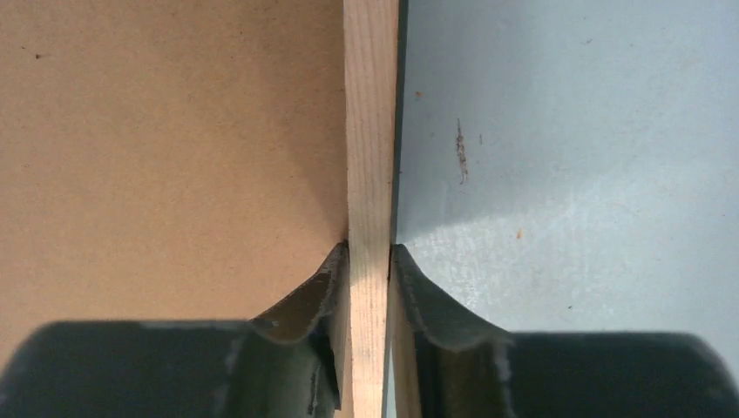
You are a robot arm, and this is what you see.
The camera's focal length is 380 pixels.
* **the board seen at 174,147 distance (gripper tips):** 8.8 centimeters
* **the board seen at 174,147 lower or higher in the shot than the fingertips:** higher
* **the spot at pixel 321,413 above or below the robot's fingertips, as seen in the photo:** below
